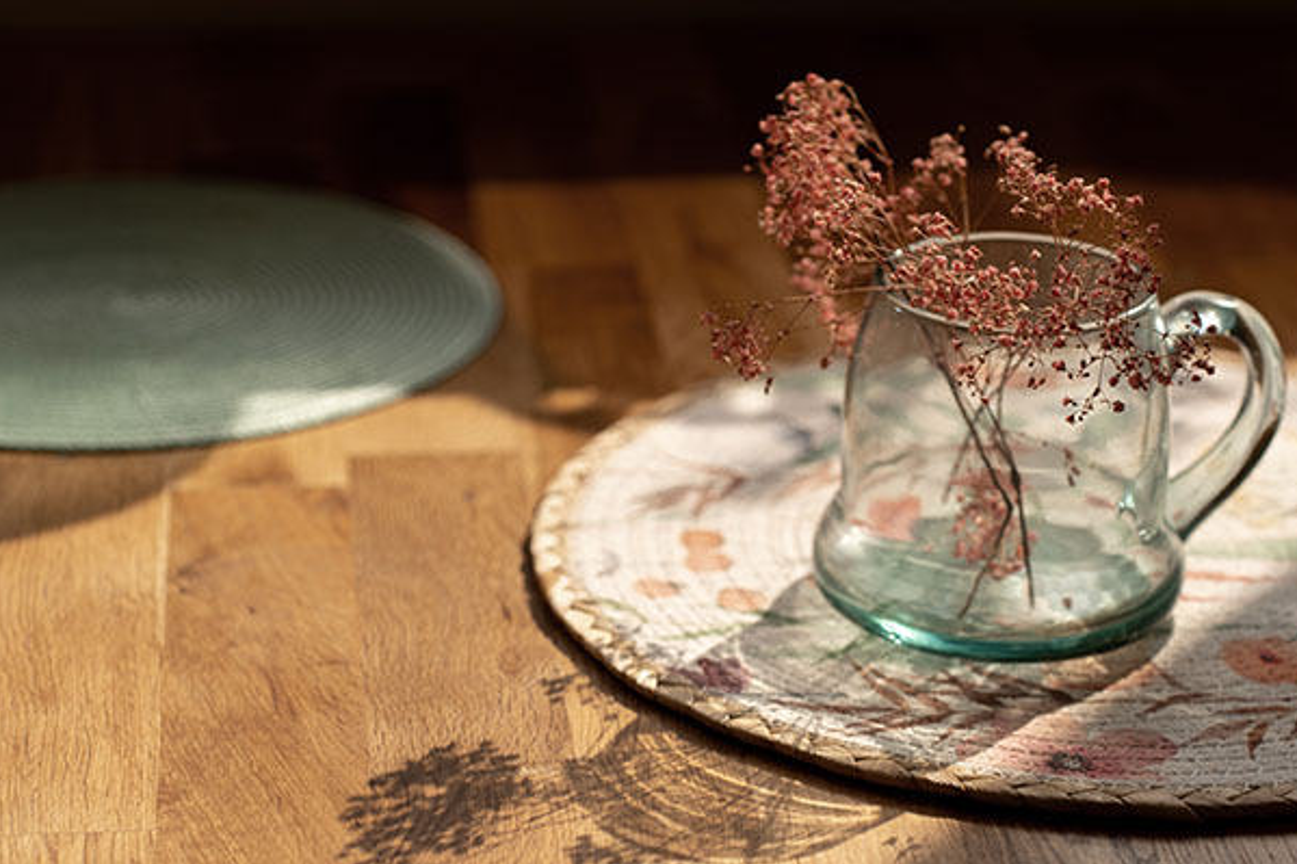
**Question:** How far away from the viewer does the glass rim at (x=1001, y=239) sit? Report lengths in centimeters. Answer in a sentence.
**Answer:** The estimated depth of the glass rim at (x=1001, y=239) from the camera is 103.7 cm.

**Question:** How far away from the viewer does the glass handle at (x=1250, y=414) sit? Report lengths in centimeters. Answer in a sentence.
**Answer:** The estimated depth of the glass handle at (x=1250, y=414) from the camera is 107.0 cm.

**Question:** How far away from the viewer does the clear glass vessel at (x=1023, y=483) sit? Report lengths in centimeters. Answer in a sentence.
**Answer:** The estimated depth of the clear glass vessel at (x=1023, y=483) from the camera is 105.7 cm.

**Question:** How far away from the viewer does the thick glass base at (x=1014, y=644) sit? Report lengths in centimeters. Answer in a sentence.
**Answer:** The estimated depth of the thick glass base at (x=1014, y=644) from the camera is 106.0 cm.

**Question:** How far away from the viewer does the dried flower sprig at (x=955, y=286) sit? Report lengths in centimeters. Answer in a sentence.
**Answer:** The estimated depth of the dried flower sprig at (x=955, y=286) from the camera is 99.3 cm.

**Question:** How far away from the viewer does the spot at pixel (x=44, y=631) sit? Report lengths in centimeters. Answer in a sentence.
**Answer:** The estimated depth of the spot at pixel (x=44, y=631) from the camera is 109.0 cm.

